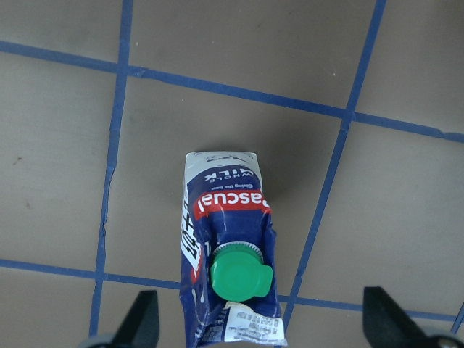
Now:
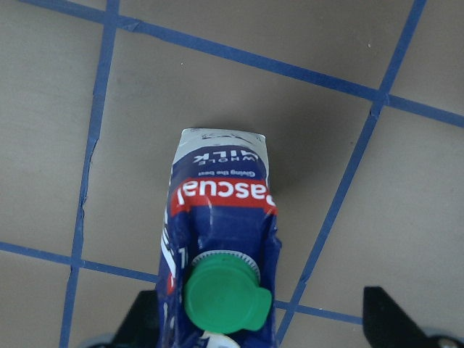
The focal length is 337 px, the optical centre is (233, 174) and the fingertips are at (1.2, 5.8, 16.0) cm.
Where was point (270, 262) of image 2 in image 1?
[270, 247]
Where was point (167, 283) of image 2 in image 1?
[191, 275]
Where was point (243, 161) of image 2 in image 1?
[243, 176]
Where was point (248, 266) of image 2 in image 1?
[254, 251]
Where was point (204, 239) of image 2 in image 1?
[221, 235]
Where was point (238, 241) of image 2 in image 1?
[245, 234]
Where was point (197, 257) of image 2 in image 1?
[217, 248]
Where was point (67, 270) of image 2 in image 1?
[92, 283]
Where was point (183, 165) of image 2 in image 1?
[196, 183]
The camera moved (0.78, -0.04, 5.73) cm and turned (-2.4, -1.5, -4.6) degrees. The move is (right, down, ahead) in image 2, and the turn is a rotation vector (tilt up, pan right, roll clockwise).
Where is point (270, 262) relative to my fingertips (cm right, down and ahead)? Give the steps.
In image 1: (270, 247)
Lens distortion: small
Corrected for the turn = (270, 247) rotated by (2.4, 1.5, 4.6) degrees = (273, 236)
Disparity in y = 236 - 262 = -26 px
Pixels from centre = 236 - 174 = 62 px
Depth = (focal length * move down - pixels from centre * move ahead) / disparity = (337 * (-0.04) - 62 * 5.73) / (-26) = (-13.48 - 355.26) / (-26) = -368.74 / (-26) = 14.2 cm
Right of the camera = (x - centre x) * depth / focal length = (270 - 233) * 14.2 / 337 = 1.6 cm
Down from the camera = (y - centre y) * depth / focal length = (262 - 174) * 14.2 / 337 = 3.7 cm
Offset = (right, down, depth) - fingertips = (1.6, 3.7, 14.2) - (1.2, 5.8, 16.0) = (0.4, -2.1, -1.8) cm
Between the fingers? no
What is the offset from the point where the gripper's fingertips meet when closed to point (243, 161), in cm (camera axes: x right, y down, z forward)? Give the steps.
In image 1: (243, 176)
Lens distortion: small
Corrected for the turn = (243, 176) rotated by (2.4, 1.5, 4.6) degrees = (252, 163)
Disparity in x = 252 - 243 = 9 px, too small to triangulate
Depth ~ 16.9 cm
Right of the camera = (x - centre x) * depth / focal length = (243 - 233) * 16.9 / 337 = 0.5 cm
Down from the camera = (y - centre y) * depth / focal length = (161 - 174) * 16.9 / 337 = -0.7 cm
Offset = (right, down, depth) - fingertips = (0.5, -0.7, 16.9) - (1.2, 5.8, 16.0) = (-0.7, -6.5, 0.9) cm
Between the fingers? no
